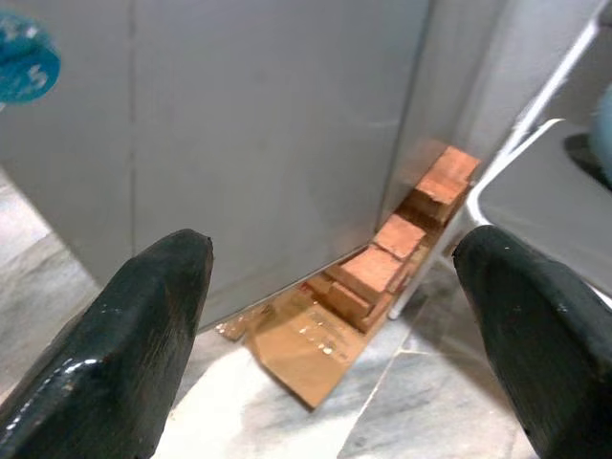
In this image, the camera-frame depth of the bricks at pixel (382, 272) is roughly 75.6 centimetres.
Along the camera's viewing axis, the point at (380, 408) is 77.7 centimetres out.
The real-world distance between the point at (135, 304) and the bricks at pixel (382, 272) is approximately 71.9 centimetres.
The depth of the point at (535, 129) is 69.3 centimetres.
